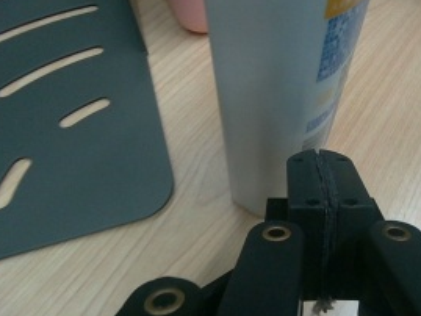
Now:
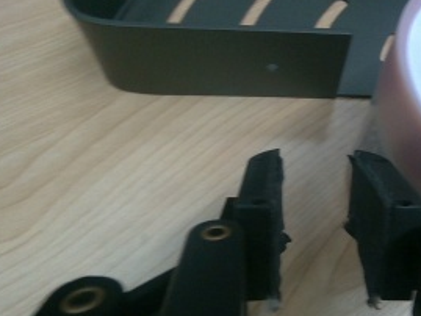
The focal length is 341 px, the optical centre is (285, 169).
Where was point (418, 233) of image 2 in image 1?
on the gripper
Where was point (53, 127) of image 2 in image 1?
out of view
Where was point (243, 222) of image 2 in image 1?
on the gripper
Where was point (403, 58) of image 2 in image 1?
out of view
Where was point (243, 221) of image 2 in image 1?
on the gripper
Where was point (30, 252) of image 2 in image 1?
out of view
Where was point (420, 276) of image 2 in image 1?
on the gripper
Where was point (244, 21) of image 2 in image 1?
out of view
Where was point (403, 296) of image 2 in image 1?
on the gripper
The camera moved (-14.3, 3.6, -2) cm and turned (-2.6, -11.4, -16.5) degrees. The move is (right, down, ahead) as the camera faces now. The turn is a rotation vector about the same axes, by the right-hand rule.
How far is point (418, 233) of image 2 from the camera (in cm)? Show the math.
Match in image 1: it moves with the camera, so can't triangulate
Estimated depth ≈ 7.4 cm
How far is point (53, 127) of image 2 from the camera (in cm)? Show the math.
Match in image 1: out of view, so can't triangulate
Estimated depth ≈ 15.8 cm
